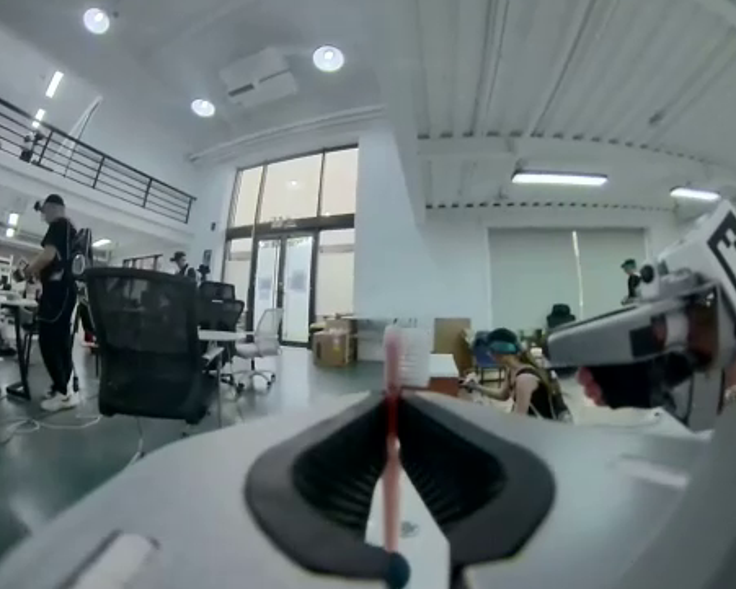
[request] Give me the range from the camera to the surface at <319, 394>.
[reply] ~7.9ft.
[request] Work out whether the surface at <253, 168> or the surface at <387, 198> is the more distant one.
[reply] The surface at <253, 168>.
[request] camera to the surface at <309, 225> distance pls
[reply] ~15.7ft.
